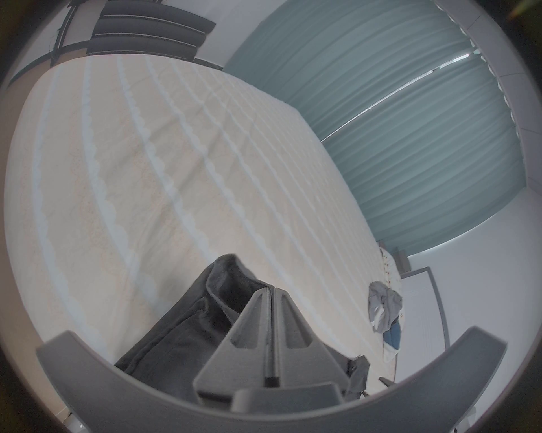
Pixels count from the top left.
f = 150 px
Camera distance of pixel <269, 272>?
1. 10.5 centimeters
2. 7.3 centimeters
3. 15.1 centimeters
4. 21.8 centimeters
4.
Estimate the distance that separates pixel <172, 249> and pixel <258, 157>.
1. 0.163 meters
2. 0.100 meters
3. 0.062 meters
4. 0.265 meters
4.
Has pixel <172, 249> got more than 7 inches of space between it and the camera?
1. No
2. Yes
1.
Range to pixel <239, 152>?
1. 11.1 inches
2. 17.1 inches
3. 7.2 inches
1.
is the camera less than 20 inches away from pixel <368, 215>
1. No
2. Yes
1.
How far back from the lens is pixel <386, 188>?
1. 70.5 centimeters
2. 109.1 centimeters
2.
